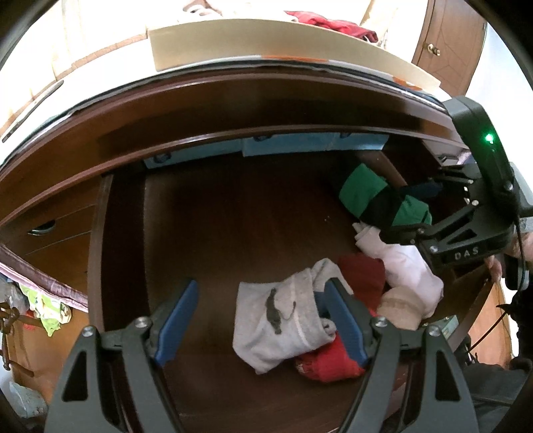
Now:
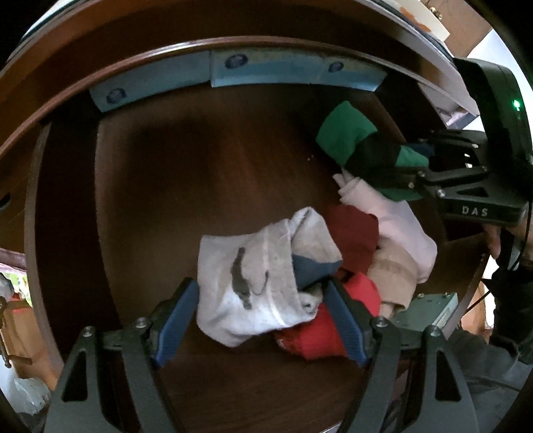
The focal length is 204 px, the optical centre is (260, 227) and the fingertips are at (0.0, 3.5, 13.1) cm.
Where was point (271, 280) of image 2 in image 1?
[297, 308]
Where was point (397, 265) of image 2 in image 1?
[401, 301]
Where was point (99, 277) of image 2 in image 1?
[144, 309]
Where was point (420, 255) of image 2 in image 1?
[424, 291]
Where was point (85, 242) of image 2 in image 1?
[135, 276]
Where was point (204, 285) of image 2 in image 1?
[241, 316]
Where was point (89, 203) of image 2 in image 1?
[139, 245]
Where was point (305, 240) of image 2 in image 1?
[322, 282]
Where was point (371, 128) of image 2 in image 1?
[381, 185]
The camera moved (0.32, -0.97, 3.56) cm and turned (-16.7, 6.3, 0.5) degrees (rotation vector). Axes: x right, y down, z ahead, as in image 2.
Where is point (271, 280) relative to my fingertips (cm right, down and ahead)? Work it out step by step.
Match in image 1: (297, 308)
Lens distortion: too large to triangulate
Depth: about 9.9 cm
Right of the camera = (x - centre x) * depth / focal length = (271 - 260) * 9.9 / 204 = 0.5 cm
Down from the camera = (y - centre y) * depth / focal length = (280 - 227) * 9.9 / 204 = 2.6 cm
From the fingertips = (right, down, depth) - fingertips = (0.5, 2.6, 9.9) - (0.0, 3.5, 13.1) = (0.5, -0.9, -3.2) cm
Between the fingers? maybe
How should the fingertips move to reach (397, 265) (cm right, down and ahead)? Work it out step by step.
Match in image 1: (401, 301)
Lens distortion: too large to triangulate
Depth: about 13.3 cm
Right of the camera: about 10.8 cm
Down from the camera: about 3.0 cm
From the fingertips = (right, down, depth) - fingertips = (10.8, 3.0, 13.3) - (0.0, 3.5, 13.1) = (10.8, -0.5, 0.2) cm
Between the fingers? no
